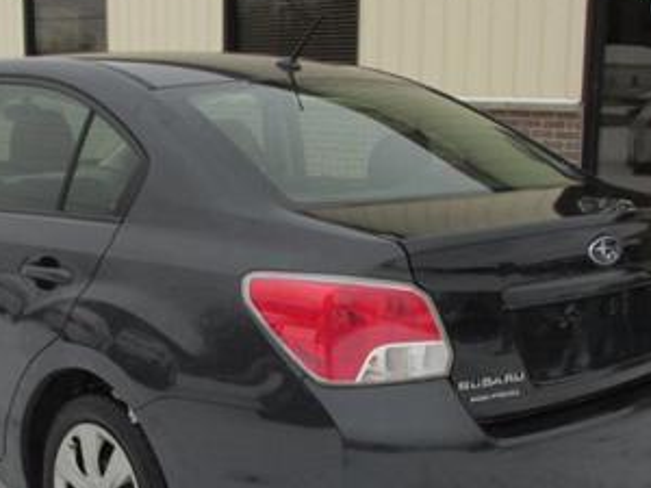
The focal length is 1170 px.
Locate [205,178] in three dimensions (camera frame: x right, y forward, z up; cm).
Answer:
(-32, 307, 17)

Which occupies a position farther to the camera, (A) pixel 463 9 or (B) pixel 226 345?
(A) pixel 463 9

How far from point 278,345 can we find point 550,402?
701mm

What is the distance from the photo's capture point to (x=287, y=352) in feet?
8.80

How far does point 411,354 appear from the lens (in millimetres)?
2671

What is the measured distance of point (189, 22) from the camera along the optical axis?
12.9 meters

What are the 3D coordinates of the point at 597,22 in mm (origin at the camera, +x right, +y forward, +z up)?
(2061, 9250, 1676)

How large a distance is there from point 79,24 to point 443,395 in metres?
12.7

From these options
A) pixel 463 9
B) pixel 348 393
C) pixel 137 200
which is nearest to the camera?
pixel 348 393

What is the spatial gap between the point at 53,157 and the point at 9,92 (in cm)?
40

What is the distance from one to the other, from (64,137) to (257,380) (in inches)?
48.6

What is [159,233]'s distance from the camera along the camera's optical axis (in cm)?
306

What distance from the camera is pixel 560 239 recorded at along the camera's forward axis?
2976 millimetres

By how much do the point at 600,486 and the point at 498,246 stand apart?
26.1 inches

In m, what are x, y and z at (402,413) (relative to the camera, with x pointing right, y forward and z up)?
(0.17, 2.64, -0.38)

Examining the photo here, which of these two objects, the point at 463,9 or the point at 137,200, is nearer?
the point at 137,200

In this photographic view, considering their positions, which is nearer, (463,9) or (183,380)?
(183,380)

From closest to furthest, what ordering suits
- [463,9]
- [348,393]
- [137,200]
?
[348,393] → [137,200] → [463,9]

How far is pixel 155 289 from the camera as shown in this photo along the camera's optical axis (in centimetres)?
297

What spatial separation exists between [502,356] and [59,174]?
1.48 metres

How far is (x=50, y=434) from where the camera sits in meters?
3.32

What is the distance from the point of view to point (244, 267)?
2.81 metres

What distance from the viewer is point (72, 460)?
326cm
